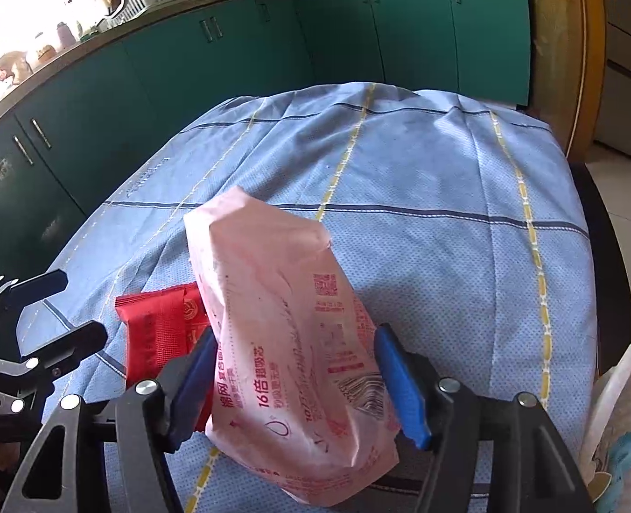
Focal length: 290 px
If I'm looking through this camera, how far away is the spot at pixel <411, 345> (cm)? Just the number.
13.4
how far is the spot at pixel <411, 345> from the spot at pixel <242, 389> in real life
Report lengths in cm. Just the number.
8.7
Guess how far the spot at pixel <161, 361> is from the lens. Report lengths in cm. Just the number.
11.1
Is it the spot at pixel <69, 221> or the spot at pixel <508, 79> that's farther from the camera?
spot at pixel <508, 79>
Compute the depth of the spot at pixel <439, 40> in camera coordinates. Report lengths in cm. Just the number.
105.4
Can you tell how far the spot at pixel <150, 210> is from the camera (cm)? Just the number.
27.9
